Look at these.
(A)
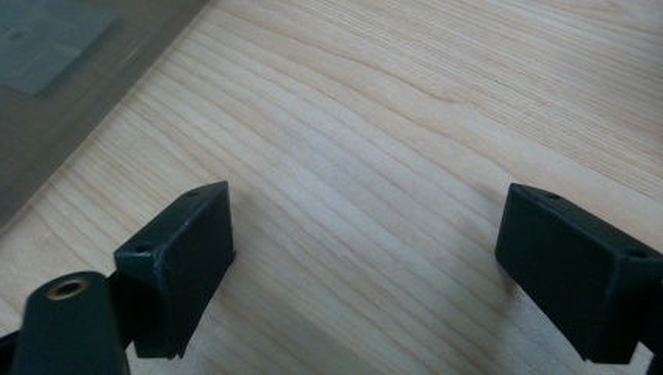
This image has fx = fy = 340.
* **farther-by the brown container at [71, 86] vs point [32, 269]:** 0.034m.
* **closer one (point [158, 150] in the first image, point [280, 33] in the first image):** Point [158, 150] in the first image.
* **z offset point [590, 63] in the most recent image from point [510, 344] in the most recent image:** 0.048m.
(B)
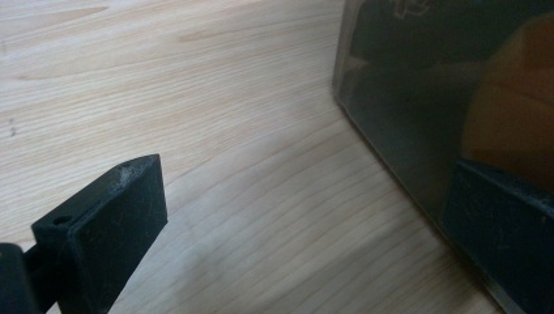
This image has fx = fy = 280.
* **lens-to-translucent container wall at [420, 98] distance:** 0.106m.
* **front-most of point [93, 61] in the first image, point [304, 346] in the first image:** Point [304, 346] in the first image.
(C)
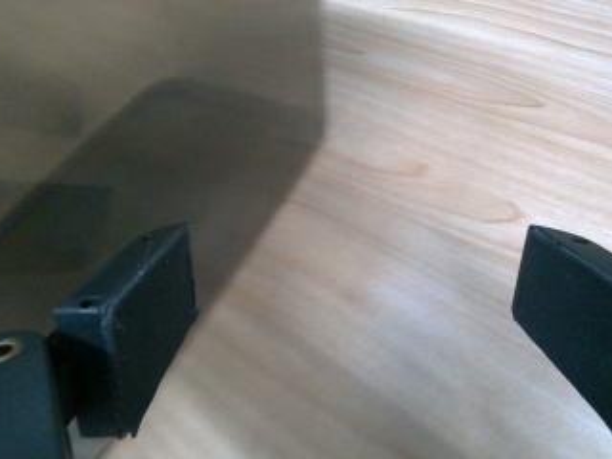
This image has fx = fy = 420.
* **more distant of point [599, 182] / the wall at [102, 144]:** The wall at [102, 144].
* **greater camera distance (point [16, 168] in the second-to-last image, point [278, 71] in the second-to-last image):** Point [278, 71] in the second-to-last image.
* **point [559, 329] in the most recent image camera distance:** 0.083m.
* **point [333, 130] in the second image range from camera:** 0.153m.
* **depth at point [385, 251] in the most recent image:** 0.160m.
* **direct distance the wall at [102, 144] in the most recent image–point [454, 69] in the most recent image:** 0.190m.
